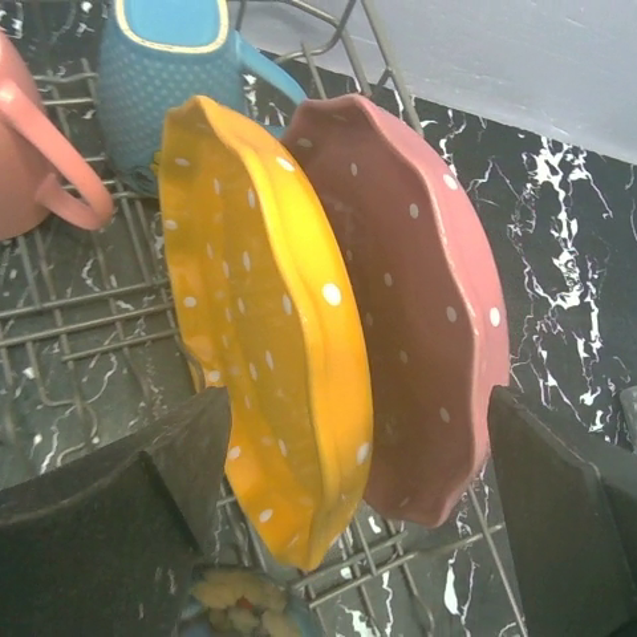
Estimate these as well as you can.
Query: To get to the pink plate at (402,219), does the yellow plate at (270,328) need to travel up or down in the frame?
Result: Up.
Query: In terms of the image's left and right, which way does the pink plate at (402,219) go to reach the yellow plate at (270,328)?
Result: Left.
